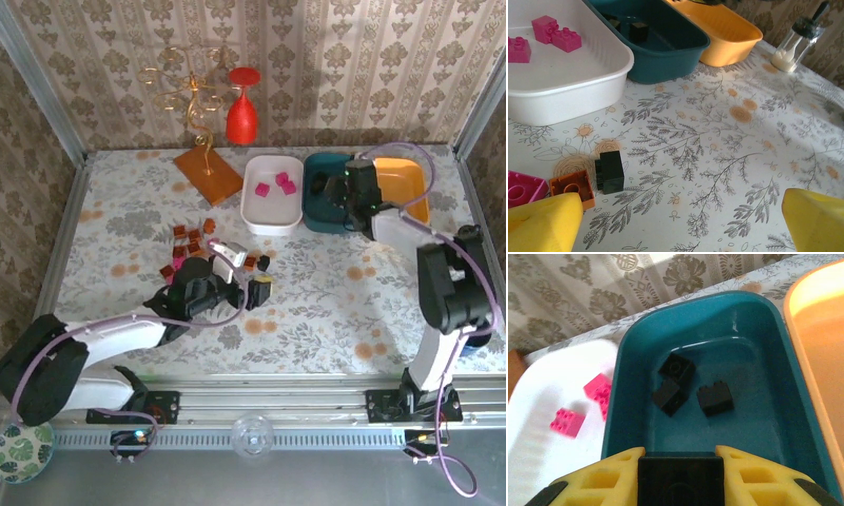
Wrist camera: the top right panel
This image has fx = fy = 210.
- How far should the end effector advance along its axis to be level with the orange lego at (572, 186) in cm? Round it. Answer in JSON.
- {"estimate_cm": 7}
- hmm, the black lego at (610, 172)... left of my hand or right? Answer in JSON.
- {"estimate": "left"}
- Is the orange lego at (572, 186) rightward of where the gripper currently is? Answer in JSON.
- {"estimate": false}
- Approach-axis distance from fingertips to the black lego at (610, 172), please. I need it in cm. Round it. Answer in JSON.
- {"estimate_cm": 8}
